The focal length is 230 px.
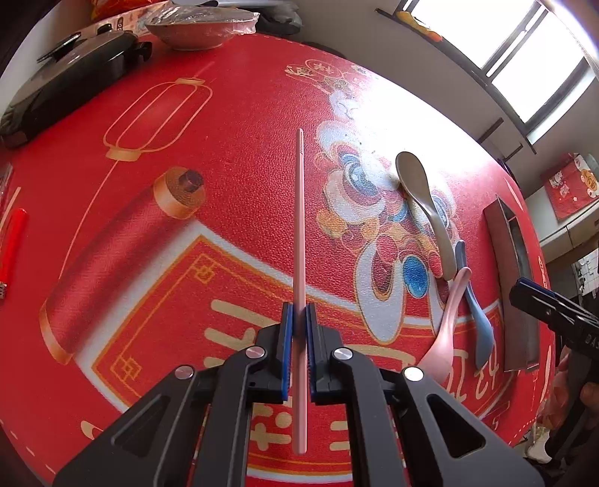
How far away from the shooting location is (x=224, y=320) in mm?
126

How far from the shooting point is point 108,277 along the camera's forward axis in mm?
110

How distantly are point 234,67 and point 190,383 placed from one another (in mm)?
359

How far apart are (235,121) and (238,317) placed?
7.04 inches

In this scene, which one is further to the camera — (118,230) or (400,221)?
(400,221)

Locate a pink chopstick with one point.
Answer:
(299, 224)

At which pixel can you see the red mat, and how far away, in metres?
(168, 262), 0.129 metres

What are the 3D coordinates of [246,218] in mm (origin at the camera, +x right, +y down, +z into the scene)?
(-36, -21, 157)

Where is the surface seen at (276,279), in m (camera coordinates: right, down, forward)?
(-0.013, 0.019, 0.147)

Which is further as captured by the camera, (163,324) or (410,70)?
(410,70)

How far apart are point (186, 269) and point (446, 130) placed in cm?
57.8

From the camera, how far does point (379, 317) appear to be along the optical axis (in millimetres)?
158

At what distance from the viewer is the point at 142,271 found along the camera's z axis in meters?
0.120

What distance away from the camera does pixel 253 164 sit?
179 millimetres

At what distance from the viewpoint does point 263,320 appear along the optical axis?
0.439 ft

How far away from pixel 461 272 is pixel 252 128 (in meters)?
0.254

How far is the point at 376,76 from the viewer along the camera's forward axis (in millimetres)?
401

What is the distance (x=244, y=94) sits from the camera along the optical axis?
219 millimetres

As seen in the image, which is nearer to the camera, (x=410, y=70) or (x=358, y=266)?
(x=358, y=266)
